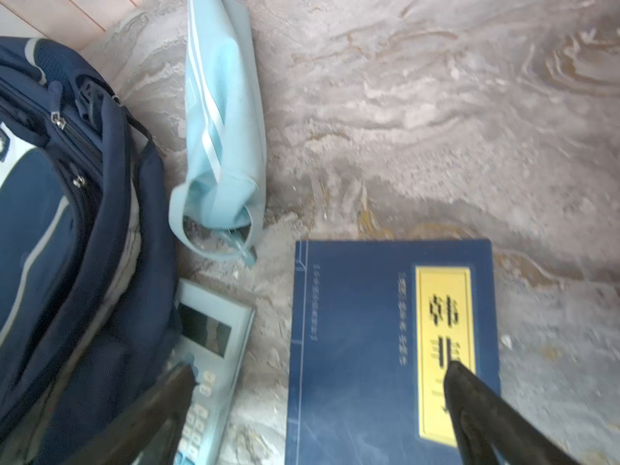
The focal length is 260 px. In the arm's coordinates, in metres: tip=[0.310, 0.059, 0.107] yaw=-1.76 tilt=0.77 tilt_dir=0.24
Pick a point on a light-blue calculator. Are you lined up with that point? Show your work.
Light-blue calculator: at (212, 334)
Spot straight below the gripper: (364, 336)
Error right in the image ≈ -0.120 m
Error up in the image ≈ -0.003 m
Image right, in the arm's axes = (cos(yaw), sin(yaw)) = (cos(-1.76), sin(-1.76)) = (-0.188, -0.982)
Image up, in the arm's axes = (-sin(yaw), cos(yaw)) = (0.982, -0.188)
Move = error right × image right + error up × image up = -0.120 × (-0.188, -0.982) + (-0.003) × (0.982, -0.188) = (0.020, 0.118) m
Target = tip + move = (0.310, 0.059) + (0.020, 0.118) = (0.330, 0.177) m
Distance to move = √(0.020² + 0.118²) = 0.120 m
Lined up (within 0.02 m)? 0.120 ≥ 0.02, so no
